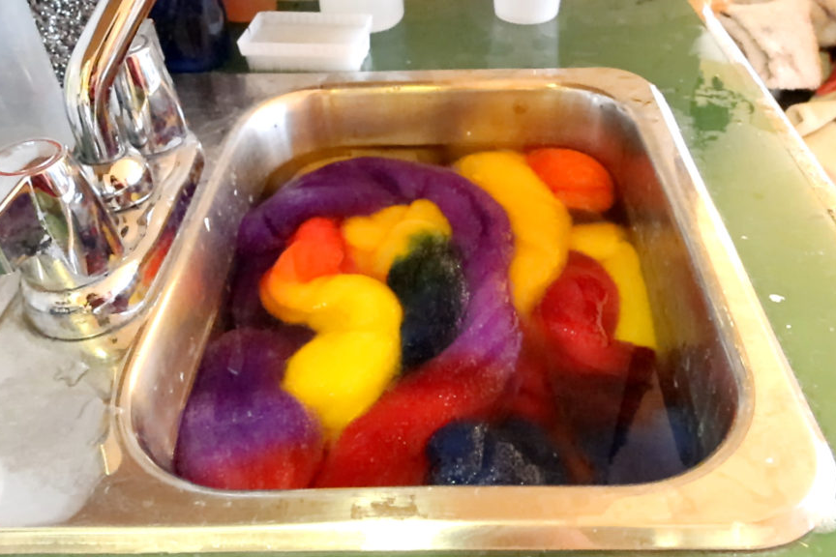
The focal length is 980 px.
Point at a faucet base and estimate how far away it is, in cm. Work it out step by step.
Pixel: (135, 261)
Opposite edges: (56, 338), (201, 150)
Size in pixels = √((201 − 56)² + (338 − 150)²) = 237 px
Actual size ≈ 14.2 cm
Distance = focal length × actual size / size in pixels = 980 × 14.2 / 237 = 58.7 cm
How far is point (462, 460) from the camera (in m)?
0.546
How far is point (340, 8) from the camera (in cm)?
86.3
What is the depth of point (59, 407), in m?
0.541
